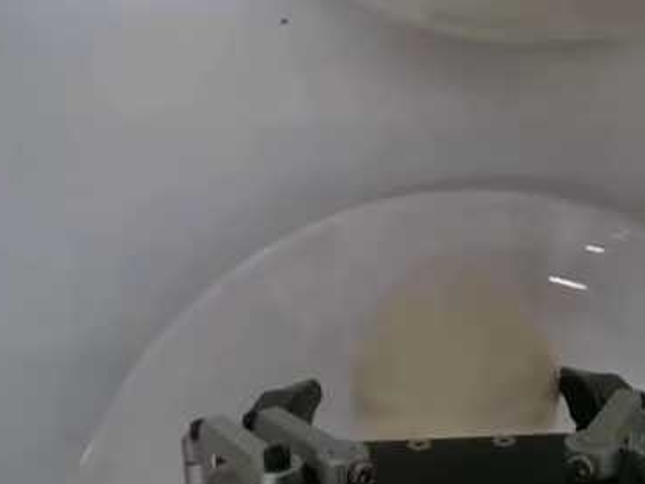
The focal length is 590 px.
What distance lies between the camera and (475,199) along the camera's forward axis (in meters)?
0.221

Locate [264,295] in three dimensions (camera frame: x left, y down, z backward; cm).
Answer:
(2.1, 2.0, -22.4)

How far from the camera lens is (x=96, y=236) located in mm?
244

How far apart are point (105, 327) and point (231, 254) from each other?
0.184 ft

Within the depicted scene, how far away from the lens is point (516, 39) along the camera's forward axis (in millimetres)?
238

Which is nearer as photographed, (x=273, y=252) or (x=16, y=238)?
(x=273, y=252)

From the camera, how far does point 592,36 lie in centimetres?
23.7

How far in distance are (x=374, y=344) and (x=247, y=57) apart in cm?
12.5

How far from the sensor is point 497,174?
9.37 inches

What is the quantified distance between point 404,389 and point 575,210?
3.85 inches

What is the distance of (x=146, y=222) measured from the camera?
0.243 m

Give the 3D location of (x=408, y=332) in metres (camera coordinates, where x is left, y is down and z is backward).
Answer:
(-0.034, 0.035, -0.227)

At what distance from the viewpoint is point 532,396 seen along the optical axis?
223 mm

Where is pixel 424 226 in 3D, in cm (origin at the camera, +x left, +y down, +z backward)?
(-4.0, -0.6, -22.2)

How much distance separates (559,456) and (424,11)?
0.590 feet

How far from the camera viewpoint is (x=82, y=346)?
243mm

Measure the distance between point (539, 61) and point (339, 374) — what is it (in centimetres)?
15.4

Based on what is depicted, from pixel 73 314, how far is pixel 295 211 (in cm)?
9.5

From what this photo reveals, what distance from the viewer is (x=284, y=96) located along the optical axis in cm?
24.2
